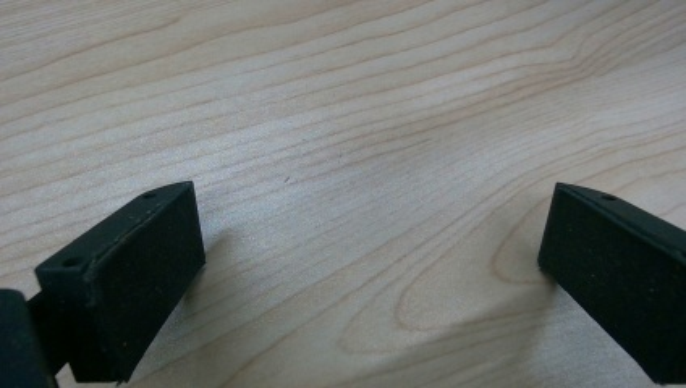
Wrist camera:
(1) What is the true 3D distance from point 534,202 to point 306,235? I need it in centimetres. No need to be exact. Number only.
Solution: 7
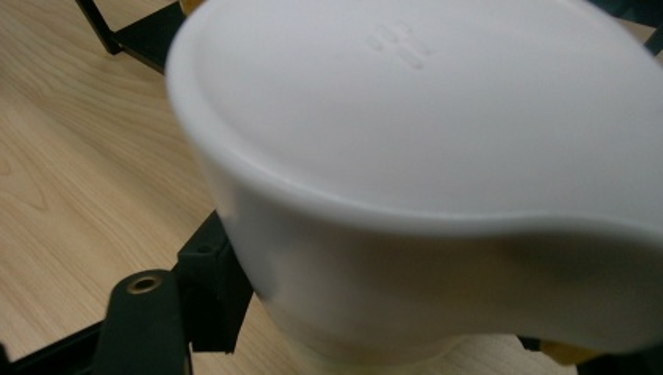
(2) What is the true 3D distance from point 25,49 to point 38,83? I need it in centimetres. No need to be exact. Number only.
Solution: 6
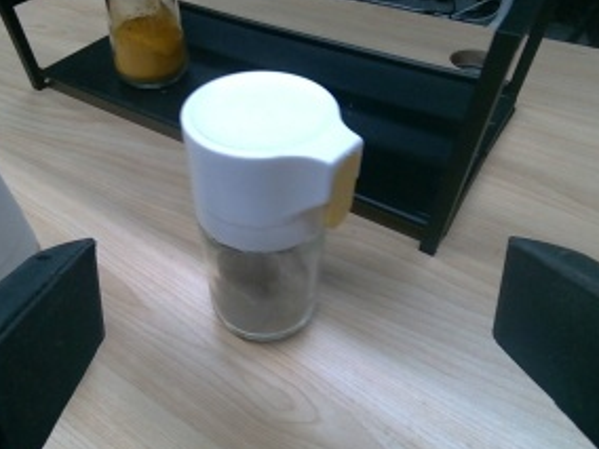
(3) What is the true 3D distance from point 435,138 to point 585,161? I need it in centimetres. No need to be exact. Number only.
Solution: 11
